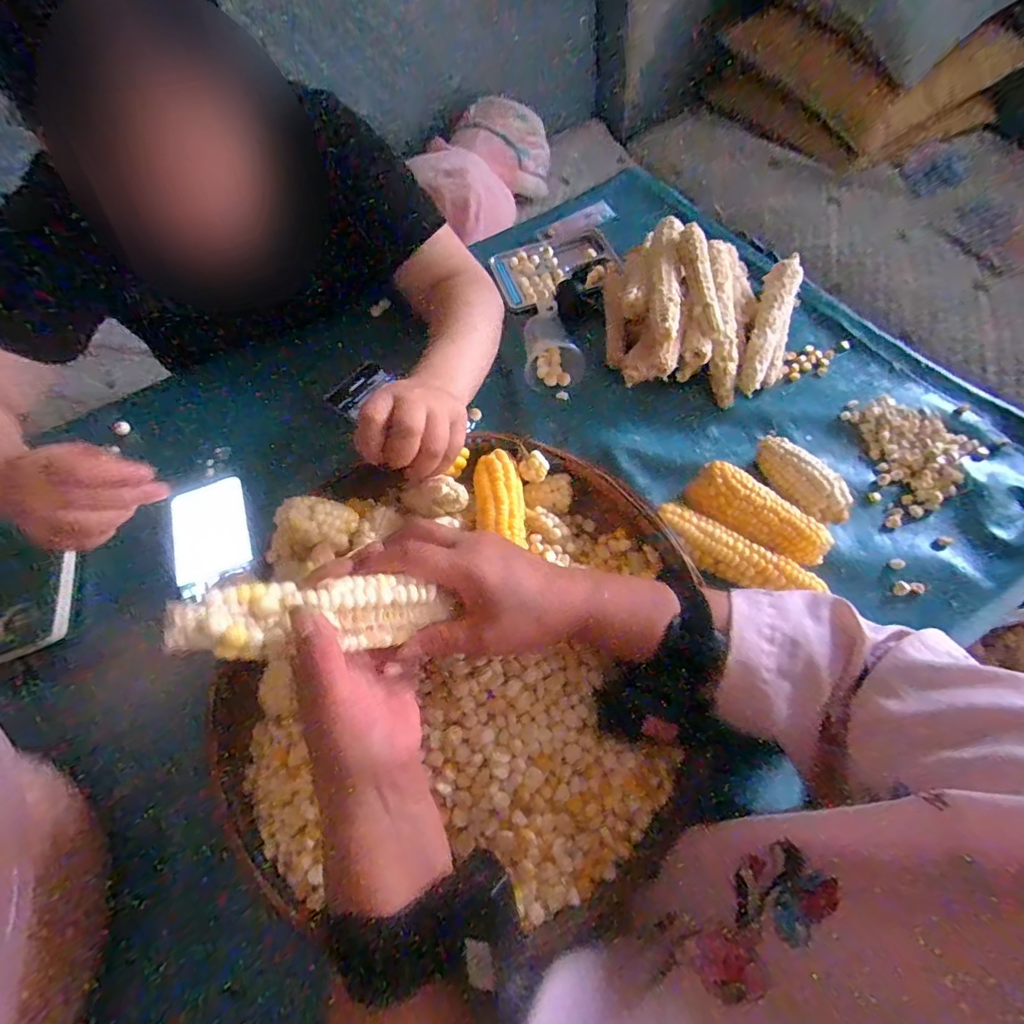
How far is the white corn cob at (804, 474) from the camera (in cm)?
46.6
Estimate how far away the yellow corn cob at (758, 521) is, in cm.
44.9
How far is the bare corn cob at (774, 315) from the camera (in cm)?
55.0
